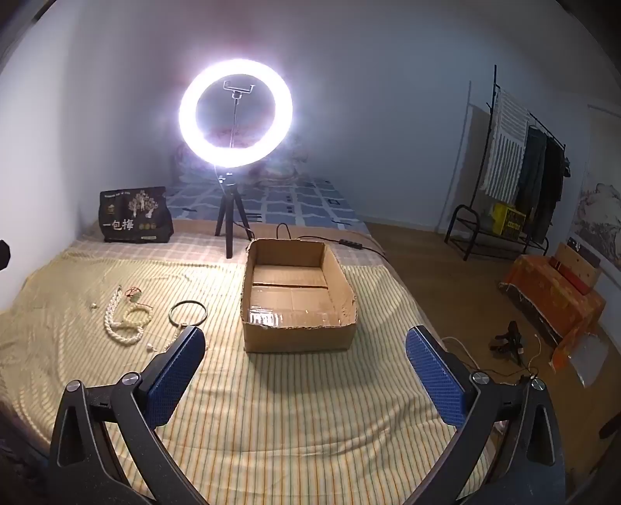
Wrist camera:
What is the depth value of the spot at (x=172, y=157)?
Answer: Approx. 112.0 centimetres
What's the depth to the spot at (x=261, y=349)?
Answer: Approx. 32.7 centimetres
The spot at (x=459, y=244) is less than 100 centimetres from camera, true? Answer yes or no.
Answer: No
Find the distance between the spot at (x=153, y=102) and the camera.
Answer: Approx. 78.3 centimetres
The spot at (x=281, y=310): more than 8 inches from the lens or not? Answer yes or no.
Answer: Yes
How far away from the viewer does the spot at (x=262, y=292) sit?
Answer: Approx. 45.0 centimetres
